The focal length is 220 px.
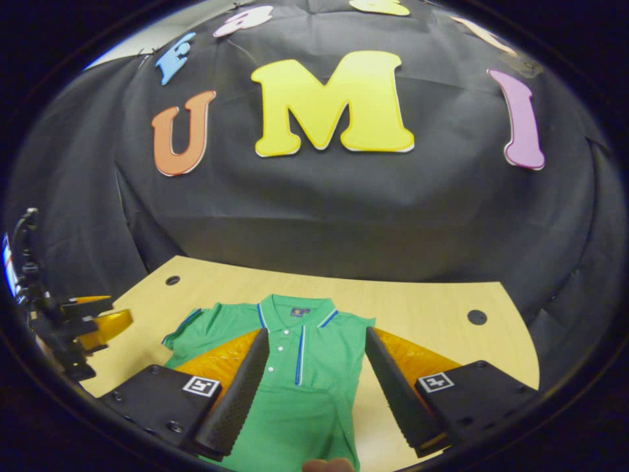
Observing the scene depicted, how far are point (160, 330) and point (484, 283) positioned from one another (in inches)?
33.91

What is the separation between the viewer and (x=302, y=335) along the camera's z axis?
361mm

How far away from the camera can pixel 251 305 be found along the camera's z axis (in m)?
0.453

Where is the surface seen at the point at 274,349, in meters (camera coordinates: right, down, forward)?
(-0.073, 0.236, 0.329)

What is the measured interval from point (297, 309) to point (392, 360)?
1.226 ft

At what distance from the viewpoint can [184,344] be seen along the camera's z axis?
0.317 meters

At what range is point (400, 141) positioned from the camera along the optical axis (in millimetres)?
359

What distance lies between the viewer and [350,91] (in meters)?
0.338

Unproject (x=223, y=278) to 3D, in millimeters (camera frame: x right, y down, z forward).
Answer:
(-269, 140, 566)

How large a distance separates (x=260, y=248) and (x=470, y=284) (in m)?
0.602

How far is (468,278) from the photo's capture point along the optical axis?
0.454 metres

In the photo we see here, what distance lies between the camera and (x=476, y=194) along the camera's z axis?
0.349 metres

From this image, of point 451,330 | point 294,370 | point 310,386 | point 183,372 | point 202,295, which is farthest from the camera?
point 202,295

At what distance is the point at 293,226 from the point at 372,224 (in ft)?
0.618

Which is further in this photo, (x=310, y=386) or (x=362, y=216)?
(x=362, y=216)

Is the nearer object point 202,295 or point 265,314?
point 265,314

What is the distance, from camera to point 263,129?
16.74 inches

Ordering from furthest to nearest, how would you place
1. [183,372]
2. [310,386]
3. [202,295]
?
1. [202,295]
2. [310,386]
3. [183,372]

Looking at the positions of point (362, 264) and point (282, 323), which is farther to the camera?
point (362, 264)

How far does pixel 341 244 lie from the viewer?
1.639 ft

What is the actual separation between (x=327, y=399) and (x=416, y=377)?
10.09 inches

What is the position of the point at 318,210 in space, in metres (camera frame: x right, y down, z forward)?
(0.008, -0.065, 0.472)

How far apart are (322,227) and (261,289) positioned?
0.239 metres
